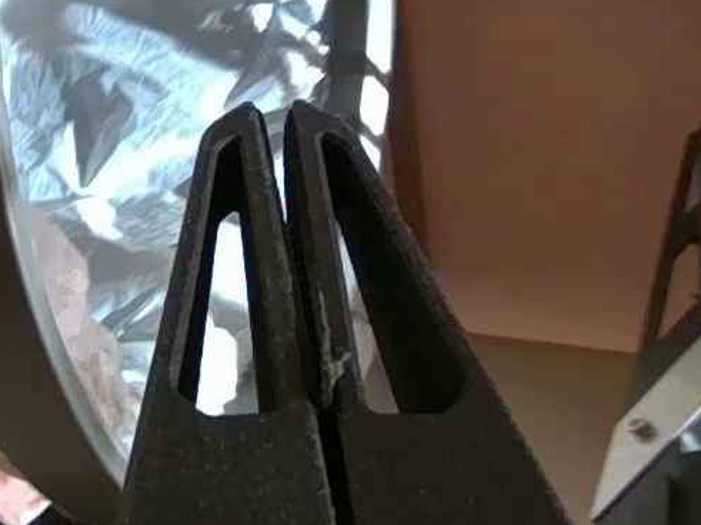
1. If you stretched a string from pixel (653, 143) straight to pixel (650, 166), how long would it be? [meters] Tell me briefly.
Measured point to point, pixel (653, 143) and pixel (650, 166) are 0.03 m apart.
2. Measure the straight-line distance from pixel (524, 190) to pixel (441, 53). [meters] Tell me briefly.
Measured point to point, pixel (524, 190) and pixel (441, 53) are 0.21 m apart.
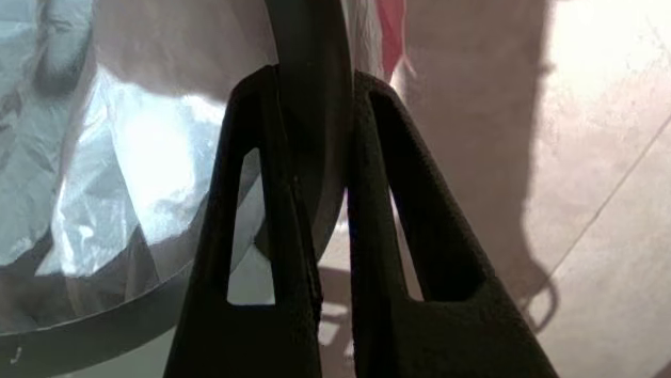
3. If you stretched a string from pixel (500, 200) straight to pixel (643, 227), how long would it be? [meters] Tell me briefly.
Measured point to point, pixel (500, 200) and pixel (643, 227) are 0.12 m apart.
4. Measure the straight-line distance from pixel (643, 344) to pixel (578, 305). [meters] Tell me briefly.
Measured point to point, pixel (643, 344) and pixel (578, 305) are 0.09 m apart.
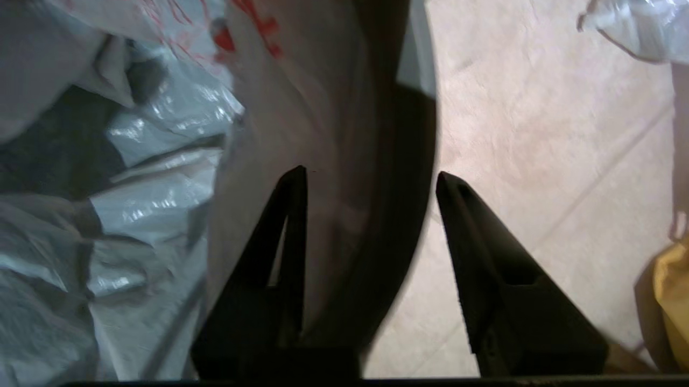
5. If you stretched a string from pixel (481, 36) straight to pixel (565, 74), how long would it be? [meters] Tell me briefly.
Measured point to point, pixel (481, 36) and pixel (565, 74) are 0.11 m apart.
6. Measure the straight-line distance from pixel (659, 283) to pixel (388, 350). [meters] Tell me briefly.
Measured point to point, pixel (659, 283) and pixel (388, 350) are 0.38 m apart.
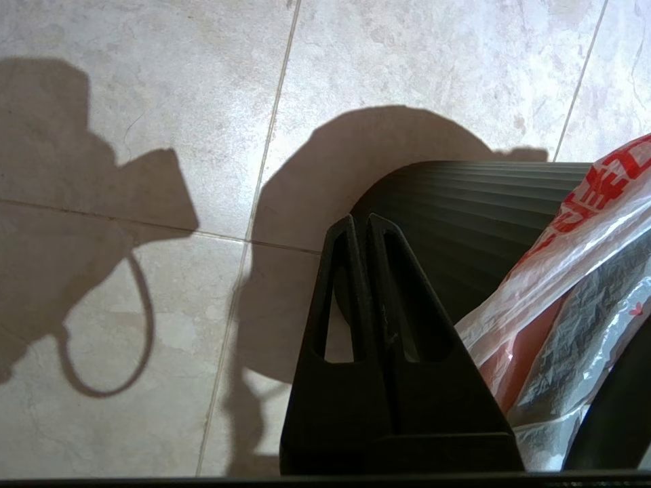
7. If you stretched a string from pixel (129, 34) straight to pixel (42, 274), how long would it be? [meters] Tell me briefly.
Measured point to point, pixel (129, 34) and pixel (42, 274) are 0.20 m apart.
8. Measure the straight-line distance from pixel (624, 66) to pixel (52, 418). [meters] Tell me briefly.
Measured point to point, pixel (624, 66) and pixel (52, 418) are 0.64 m apart.
